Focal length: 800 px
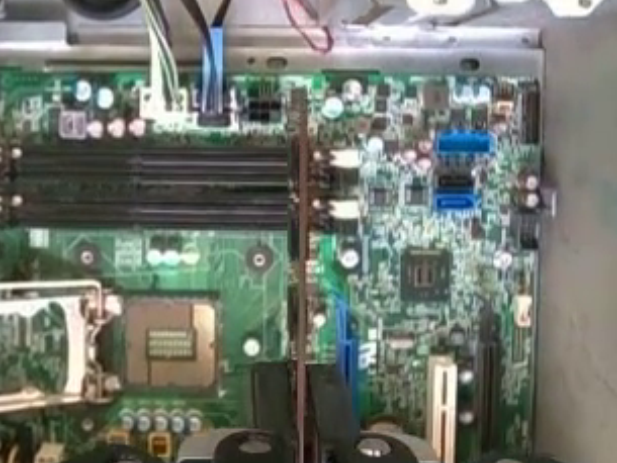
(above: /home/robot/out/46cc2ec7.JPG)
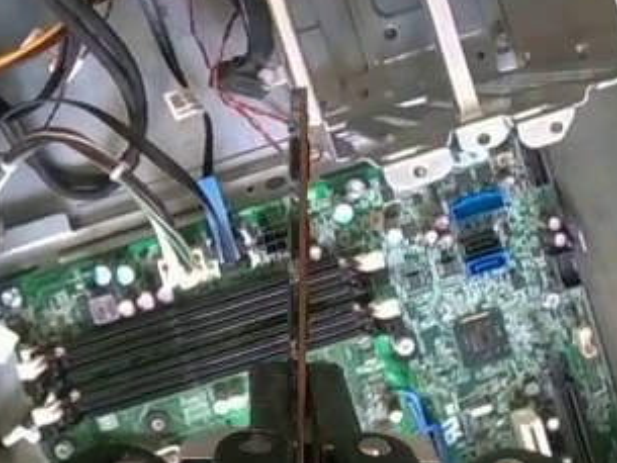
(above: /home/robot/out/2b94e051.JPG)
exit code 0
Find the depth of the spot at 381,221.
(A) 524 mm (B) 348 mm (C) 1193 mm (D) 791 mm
(B)
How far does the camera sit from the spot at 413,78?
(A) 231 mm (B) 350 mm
(B)
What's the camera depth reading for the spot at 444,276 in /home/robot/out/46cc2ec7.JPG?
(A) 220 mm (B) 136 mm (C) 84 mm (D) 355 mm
(D)
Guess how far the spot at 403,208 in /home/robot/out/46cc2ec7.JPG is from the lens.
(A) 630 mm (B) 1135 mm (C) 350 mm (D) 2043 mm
(C)
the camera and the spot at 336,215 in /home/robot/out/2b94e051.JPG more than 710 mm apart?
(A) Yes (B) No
(B)
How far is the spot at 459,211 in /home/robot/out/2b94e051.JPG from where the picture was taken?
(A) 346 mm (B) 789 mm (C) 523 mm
(A)
